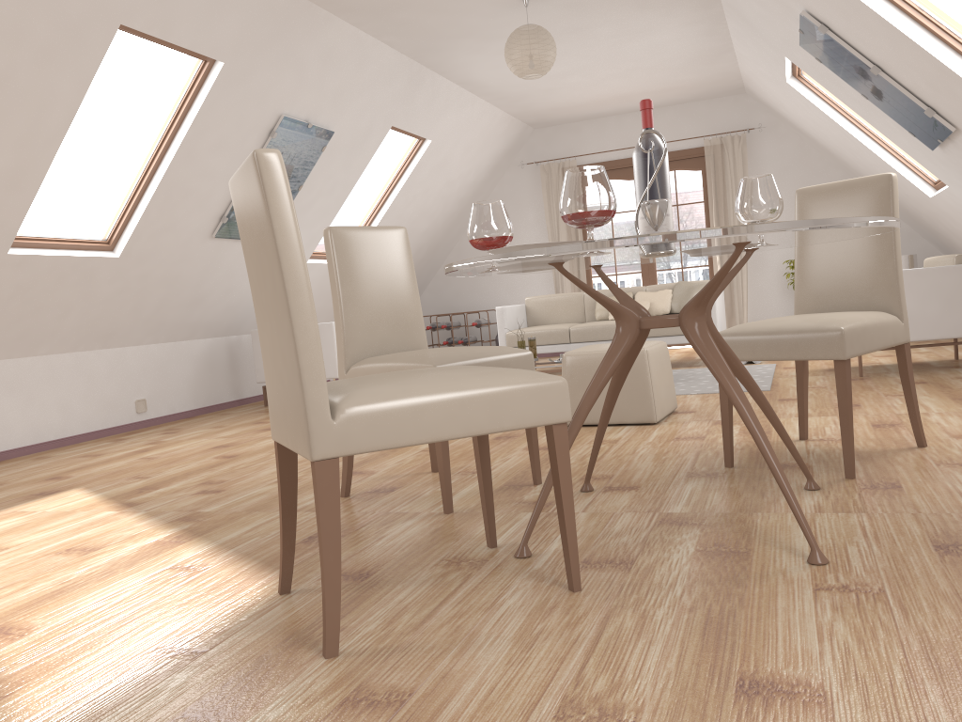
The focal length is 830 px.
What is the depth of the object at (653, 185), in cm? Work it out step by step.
Edge pixels: (648, 128), (654, 230)
Actual size ≈ 28.4 cm
Size in the image = √((654 - 648)² + (230 - 128)²) = 102 px
Depth = focal length · actual size / size in the image = 830 · 28.4 / 102 = 231.1 cm
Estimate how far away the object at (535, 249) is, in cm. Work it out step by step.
Edge pixels: (488, 253), (596, 246)
Actual size ≈ 27.5 cm
Size in the image = √((596 - 488)² + (253 - 246)²) = 108 px
Depth = focal length · actual size / size in the image = 830 · 27.5 / 108 = 211.3 cm
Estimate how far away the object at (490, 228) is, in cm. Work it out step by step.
Edge pixels: (490, 201), (490, 249)
Actual size ≈ 14.2 cm
Size in the image = 249 - 201 = 48 px
Depth = focal length · actual size / size in the image = 830 · 14.2 / 48 = 245.5 cm
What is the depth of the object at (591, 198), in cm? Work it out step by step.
Edge pixels: (588, 165), (588, 239)
Actual size ≈ 17.5 cm
Size in the image = 239 - 165 = 74 px
Depth = focal length · actual size / size in the image = 830 · 17.5 / 74 = 196.3 cm
